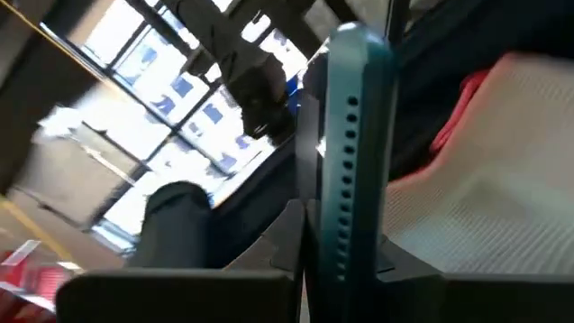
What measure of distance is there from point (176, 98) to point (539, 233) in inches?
118.93

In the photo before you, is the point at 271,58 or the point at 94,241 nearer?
the point at 271,58

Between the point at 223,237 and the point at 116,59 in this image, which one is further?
the point at 116,59

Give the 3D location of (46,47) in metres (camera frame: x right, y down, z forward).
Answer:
(-2.101, -0.995, 2.551)

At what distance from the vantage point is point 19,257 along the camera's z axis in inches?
110.16

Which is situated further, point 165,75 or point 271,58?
point 165,75

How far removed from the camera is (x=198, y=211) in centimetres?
29.4

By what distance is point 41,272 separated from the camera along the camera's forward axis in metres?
2.879

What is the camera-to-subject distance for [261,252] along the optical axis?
6.6cm

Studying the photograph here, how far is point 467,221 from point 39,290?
3777 millimetres

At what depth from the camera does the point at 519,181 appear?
7.29 inches

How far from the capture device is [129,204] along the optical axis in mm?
3173

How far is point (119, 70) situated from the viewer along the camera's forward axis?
2.702 meters

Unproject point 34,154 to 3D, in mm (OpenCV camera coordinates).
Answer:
(-2454, -65, 2830)

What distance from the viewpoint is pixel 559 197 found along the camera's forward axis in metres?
0.163

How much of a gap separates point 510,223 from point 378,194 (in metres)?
0.165

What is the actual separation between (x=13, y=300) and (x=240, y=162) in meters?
2.386
